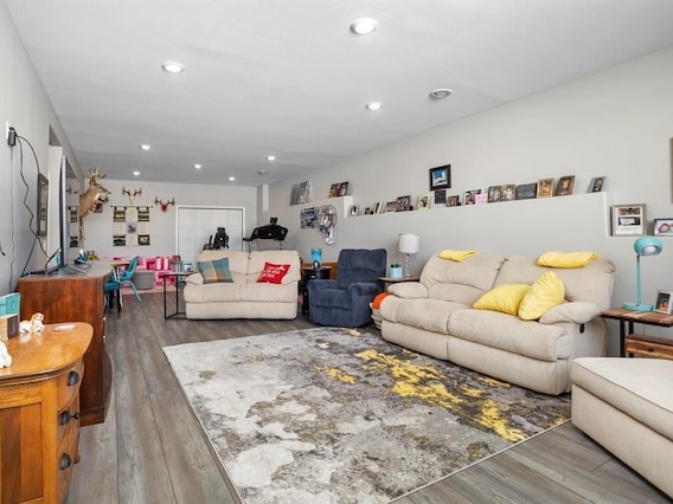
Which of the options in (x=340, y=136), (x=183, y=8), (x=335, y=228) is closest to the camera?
(x=183, y=8)

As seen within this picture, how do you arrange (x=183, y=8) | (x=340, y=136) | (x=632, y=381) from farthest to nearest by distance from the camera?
(x=340, y=136) → (x=183, y=8) → (x=632, y=381)

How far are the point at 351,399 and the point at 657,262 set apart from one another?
2564mm

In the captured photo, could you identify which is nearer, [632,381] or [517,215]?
[632,381]

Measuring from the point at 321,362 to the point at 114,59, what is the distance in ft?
9.67

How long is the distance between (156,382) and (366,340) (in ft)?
6.84

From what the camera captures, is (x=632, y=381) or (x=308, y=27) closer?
(x=632, y=381)

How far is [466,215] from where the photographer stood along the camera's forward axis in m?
4.55

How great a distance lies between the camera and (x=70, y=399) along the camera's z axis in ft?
4.73

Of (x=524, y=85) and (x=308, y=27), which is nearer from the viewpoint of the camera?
(x=308, y=27)

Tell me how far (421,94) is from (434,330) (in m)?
2.26

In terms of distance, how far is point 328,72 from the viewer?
3.30 meters

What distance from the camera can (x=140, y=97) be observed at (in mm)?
3743

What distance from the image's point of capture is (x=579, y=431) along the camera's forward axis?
2.26 metres

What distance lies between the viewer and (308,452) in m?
1.96

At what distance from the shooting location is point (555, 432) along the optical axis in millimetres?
2240

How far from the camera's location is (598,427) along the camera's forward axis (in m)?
2.06

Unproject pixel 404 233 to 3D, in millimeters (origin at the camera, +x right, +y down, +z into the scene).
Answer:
(899, -243, 5243)

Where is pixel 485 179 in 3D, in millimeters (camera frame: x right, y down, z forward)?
(1658, -815, 4458)

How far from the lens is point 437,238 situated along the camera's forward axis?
4.89 m

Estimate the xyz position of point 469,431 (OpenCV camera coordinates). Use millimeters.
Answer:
(741, 1002, 2219)

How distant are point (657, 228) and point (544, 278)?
945 millimetres

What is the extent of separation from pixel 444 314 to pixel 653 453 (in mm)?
1752
